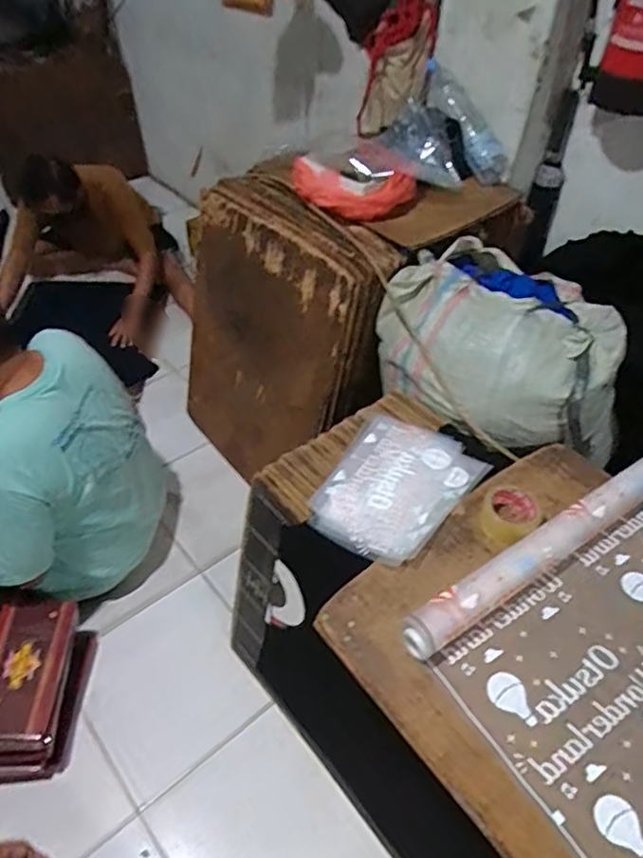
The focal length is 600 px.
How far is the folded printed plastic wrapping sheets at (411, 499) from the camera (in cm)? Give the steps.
Endpoints: (440, 433), (352, 553)
Actual size ~ 27.4 cm
Apparent size = sqrt((440 - 352)**2 + (553 - 433)**2) = 149 px
Distance from the camera = focal length * actual size / apparent size = 600 * 27.4 / 149 = 110.3 cm
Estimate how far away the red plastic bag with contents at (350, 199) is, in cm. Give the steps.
Endpoints: (291, 179), (414, 199)
Actual size ~ 29.9 cm
Apparent size = sqrt((414 - 291)**2 + (199 - 179)**2) = 125 px
Distance from the camera = focal length * actual size / apparent size = 600 * 29.9 / 125 = 143.5 cm
